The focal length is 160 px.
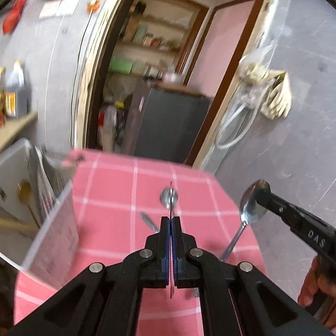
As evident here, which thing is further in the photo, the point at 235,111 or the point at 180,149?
the point at 180,149

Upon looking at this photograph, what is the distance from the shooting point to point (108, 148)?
1.677 m

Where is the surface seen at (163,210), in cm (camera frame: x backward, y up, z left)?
(-33.9, -9.3, 0.9)

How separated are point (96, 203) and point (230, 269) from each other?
29.3 centimetres

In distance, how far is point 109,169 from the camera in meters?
0.368

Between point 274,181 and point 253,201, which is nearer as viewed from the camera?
point 253,201

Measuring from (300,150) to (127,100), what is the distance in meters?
1.582

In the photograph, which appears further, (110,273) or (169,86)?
(169,86)

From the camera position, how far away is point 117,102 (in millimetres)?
1715

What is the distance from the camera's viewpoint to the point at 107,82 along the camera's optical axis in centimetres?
162.6

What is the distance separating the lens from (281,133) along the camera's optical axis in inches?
23.38

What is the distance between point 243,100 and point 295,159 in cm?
35.7

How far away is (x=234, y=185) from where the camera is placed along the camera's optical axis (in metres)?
0.865

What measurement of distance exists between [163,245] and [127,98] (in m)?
1.713

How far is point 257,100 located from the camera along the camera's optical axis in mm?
615

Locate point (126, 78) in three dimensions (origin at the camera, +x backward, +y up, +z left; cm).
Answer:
(-163.6, 106.8, 48.3)

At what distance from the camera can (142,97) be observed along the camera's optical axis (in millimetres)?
1113
